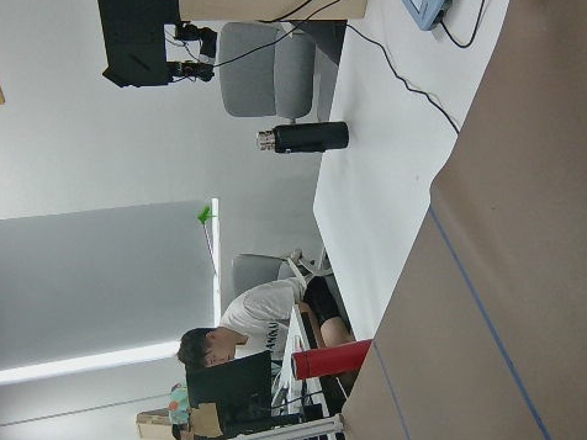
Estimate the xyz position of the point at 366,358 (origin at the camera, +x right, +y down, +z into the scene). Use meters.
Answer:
(0.154, 0.291, 1.183)

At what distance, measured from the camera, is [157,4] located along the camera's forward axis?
1147 millimetres

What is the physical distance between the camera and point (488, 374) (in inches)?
28.21

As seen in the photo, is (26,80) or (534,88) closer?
(534,88)

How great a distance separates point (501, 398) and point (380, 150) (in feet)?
2.22

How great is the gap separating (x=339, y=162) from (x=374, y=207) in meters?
0.25

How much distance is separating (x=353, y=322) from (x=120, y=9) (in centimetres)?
95.7

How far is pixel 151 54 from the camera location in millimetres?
1225

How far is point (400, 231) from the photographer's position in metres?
1.20

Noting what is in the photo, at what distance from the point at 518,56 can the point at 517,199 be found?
6.01 inches

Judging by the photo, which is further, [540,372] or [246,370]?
[246,370]

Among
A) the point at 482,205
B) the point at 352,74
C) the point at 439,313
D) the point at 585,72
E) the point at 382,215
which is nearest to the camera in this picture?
the point at 585,72

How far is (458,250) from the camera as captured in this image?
29.82 inches

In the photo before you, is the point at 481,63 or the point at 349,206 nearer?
the point at 481,63

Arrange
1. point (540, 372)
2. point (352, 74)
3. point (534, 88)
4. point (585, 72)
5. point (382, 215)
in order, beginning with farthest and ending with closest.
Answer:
point (352, 74) → point (382, 215) → point (540, 372) → point (534, 88) → point (585, 72)

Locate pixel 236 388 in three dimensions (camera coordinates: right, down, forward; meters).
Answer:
(-0.217, 0.643, 2.170)

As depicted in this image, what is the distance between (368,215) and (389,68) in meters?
0.36

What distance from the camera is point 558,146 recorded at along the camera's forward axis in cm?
54.6

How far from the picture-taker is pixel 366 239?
1.40 meters

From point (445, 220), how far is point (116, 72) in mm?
804

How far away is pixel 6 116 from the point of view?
2.76m

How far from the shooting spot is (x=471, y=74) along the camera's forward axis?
2.861 feet

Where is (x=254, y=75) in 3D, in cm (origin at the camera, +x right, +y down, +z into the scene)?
(-17.6, -66.2, 265.9)
